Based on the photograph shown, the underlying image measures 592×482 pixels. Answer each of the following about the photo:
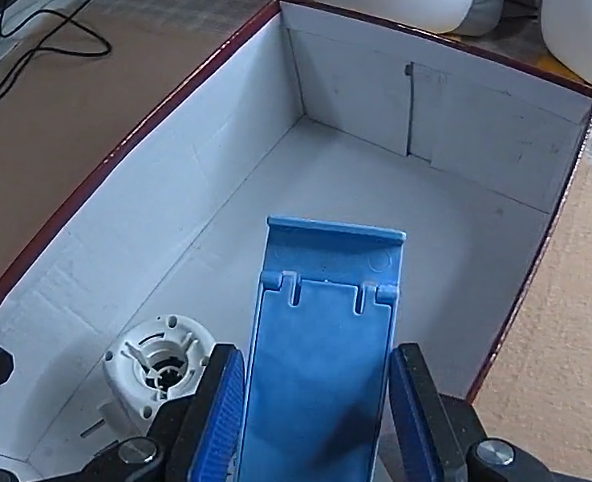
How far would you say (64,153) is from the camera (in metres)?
0.383

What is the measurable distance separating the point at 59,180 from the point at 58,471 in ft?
0.743

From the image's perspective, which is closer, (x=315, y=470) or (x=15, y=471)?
(x=315, y=470)

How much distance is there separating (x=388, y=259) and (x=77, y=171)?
0.320m

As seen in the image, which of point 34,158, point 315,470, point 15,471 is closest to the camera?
point 315,470

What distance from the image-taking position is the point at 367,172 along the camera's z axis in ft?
1.046

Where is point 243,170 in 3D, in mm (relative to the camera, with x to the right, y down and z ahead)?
(-35, -46, 322)

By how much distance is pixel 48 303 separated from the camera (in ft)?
0.733

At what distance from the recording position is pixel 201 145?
276 millimetres

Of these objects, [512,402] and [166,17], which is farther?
[166,17]

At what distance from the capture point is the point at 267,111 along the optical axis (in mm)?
315

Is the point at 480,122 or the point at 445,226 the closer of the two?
the point at 480,122

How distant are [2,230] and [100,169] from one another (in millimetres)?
196

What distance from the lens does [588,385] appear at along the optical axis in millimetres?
225

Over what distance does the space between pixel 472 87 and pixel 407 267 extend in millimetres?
108

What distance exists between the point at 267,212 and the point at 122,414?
0.154m

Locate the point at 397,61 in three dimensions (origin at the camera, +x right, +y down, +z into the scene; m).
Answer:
(0.056, -0.100, 0.260)

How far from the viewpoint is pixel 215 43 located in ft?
1.406

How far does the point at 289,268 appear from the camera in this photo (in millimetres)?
127

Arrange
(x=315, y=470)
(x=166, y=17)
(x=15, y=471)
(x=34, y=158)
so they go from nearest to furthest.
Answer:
(x=315, y=470) → (x=15, y=471) → (x=34, y=158) → (x=166, y=17)

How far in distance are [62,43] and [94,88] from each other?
125 millimetres

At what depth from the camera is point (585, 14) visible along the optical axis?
0.922ft

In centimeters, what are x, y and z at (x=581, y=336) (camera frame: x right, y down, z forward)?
(15.8, 5.4, 23.9)
